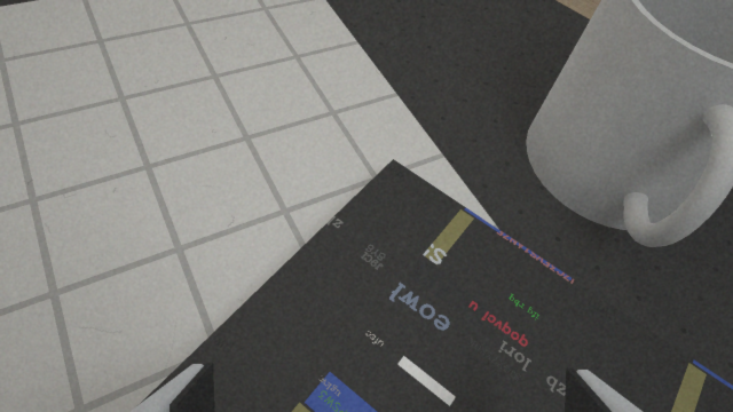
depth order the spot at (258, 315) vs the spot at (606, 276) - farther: the spot at (606, 276)
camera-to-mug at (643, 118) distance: 0.202 meters
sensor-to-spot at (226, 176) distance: 0.239 meters
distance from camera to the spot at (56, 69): 0.265 meters
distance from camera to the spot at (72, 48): 0.275 meters
